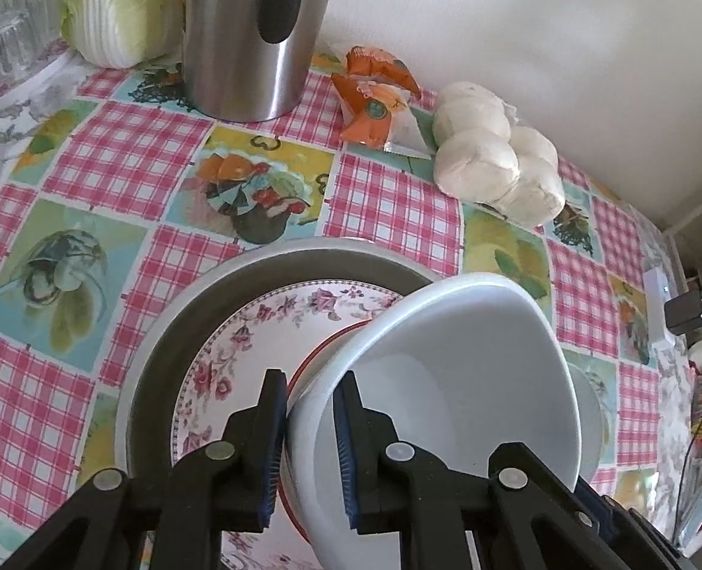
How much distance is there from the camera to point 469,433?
157mm

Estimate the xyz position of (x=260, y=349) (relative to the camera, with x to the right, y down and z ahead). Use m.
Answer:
(-0.050, 0.036, 0.200)

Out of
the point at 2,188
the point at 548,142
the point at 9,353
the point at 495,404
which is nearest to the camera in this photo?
the point at 495,404

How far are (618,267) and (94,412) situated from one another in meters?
0.599

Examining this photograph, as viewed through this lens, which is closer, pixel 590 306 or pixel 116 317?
pixel 116 317

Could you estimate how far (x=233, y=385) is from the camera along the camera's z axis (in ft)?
0.615

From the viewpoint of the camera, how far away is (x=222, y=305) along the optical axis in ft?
0.603

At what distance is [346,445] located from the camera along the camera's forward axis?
0.087 meters

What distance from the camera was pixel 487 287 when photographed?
0.397ft

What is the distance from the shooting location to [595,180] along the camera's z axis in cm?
48.5

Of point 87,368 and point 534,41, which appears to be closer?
point 87,368

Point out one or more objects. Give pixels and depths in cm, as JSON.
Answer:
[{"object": "large white bowl", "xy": [458, 389], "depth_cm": 15.6}, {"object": "checked tablecloth", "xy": [109, 160], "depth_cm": 25.2}, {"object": "floral plate", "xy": [242, 347], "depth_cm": 19.2}]

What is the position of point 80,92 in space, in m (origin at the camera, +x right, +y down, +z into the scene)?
(-0.278, -0.206, 0.272)

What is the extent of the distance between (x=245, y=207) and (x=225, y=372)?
141mm

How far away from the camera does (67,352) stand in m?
0.192

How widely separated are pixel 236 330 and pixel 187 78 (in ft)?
0.838

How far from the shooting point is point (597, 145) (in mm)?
477

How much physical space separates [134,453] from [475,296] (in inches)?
6.39
